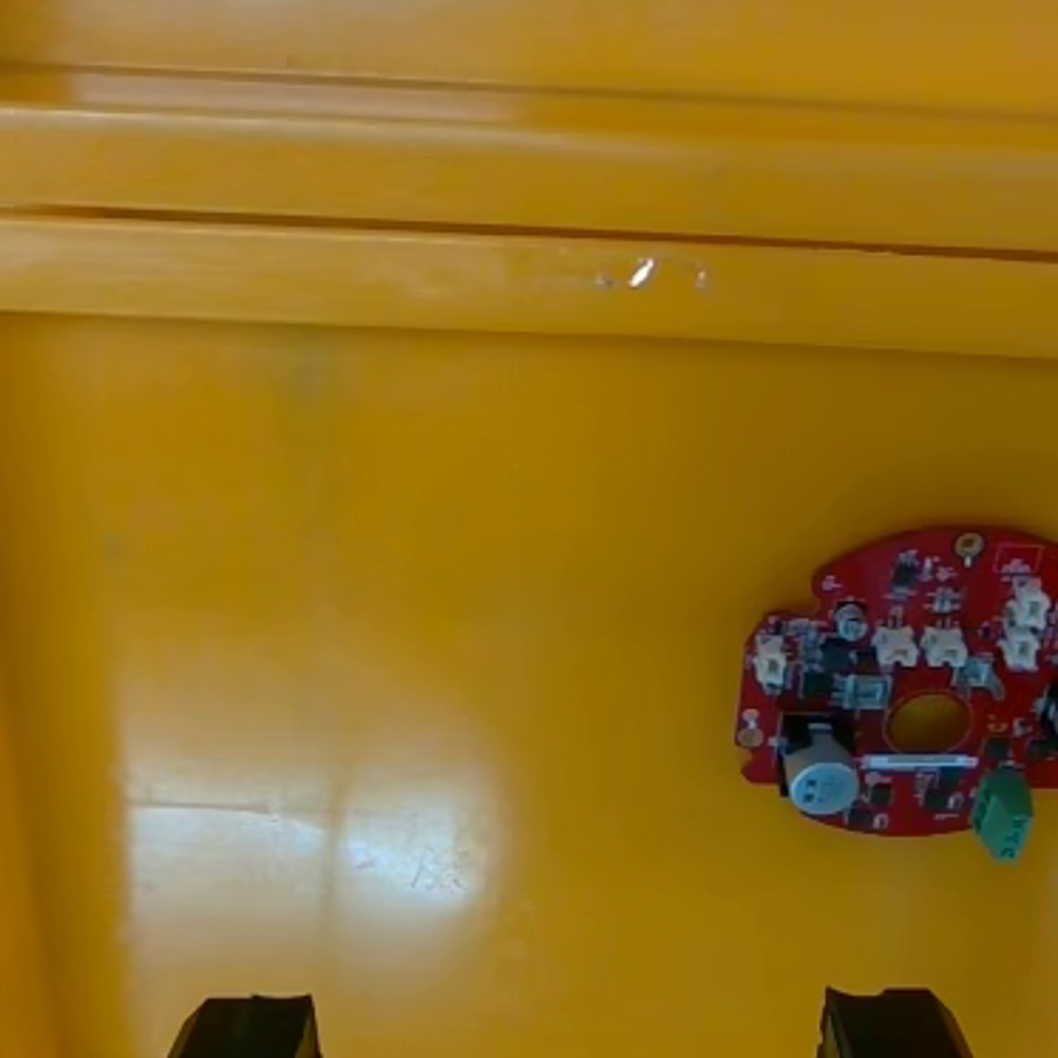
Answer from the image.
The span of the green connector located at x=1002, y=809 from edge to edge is 0.5 in.
